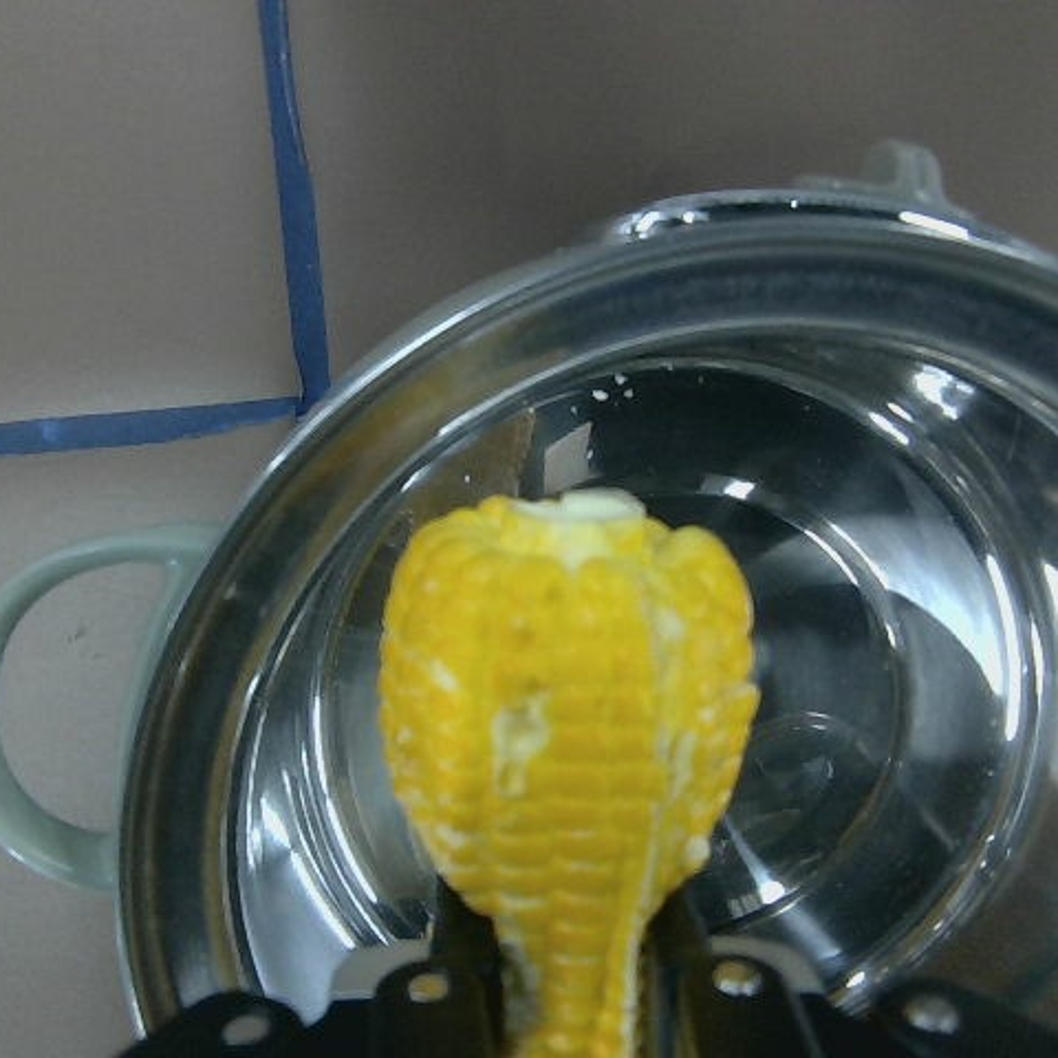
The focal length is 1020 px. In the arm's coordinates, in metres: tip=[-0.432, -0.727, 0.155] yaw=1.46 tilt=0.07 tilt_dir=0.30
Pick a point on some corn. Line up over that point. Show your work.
Corn: pixel (569, 699)
Going straight down, the gripper lands at: (549, 898)
Offset right in the image ≈ 0.001 m
Offset up in the image ≈ 0.039 m
Image right, in the arm's axes = (cos(yaw), sin(yaw)) = (cos(1.46), sin(1.46)) = (0.111, 0.994)
Image up, in the arm's axes = (-sin(yaw), cos(yaw)) = (-0.994, 0.111)
Move = offset right × image right + offset up × image up = 0.001 × (0.111, 0.994) + 0.039 × (-0.994, 0.111) = (-0.039, 0.005) m
Goal = tip + move = (-0.432, -0.727) + (-0.039, 0.005) = (-0.471, -0.722) m
Distance to move = √((-0.039)² + 0.005²) = 0.039 m
Lined up before the move (within 0.02 m)? 0.039 ≥ 0.02, so no
